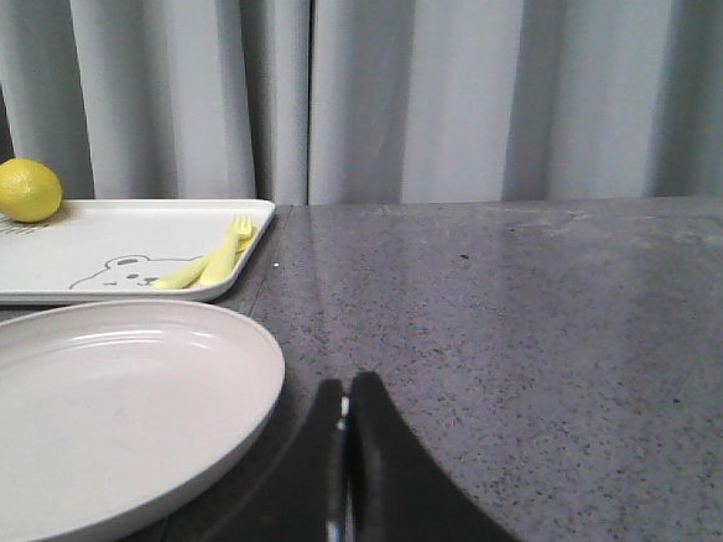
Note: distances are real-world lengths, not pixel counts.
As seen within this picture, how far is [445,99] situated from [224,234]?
28.8 centimetres

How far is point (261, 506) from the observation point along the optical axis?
7.3 centimetres

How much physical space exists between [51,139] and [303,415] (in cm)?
57.9

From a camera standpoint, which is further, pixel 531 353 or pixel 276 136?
pixel 276 136

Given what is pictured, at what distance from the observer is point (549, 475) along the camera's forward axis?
0.267m

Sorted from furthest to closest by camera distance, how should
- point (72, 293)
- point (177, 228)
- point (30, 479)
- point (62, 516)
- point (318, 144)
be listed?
point (318, 144) → point (177, 228) → point (72, 293) → point (30, 479) → point (62, 516)

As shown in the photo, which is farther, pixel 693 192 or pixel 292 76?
pixel 693 192

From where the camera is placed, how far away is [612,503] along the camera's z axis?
0.825ft

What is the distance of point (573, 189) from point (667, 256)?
21.7cm

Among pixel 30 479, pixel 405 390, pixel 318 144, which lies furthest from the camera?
pixel 318 144

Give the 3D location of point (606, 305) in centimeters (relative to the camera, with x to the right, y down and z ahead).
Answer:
(17.0, 2.4, 43.4)

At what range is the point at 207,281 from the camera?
0.456 m

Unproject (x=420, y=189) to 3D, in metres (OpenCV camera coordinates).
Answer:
(0.070, -0.096, 0.723)

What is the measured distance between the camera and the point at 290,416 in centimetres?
31.0

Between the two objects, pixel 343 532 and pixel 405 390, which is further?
pixel 405 390

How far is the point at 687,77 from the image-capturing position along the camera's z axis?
2.230ft

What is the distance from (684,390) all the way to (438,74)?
0.445m

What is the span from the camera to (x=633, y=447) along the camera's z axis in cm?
28.5

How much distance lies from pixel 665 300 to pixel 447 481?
0.414 m

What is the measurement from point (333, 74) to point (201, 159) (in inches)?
7.23

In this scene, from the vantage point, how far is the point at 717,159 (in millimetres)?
713

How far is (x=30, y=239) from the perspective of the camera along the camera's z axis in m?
0.583

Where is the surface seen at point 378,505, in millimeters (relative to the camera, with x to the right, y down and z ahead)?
(2, 28, 74)
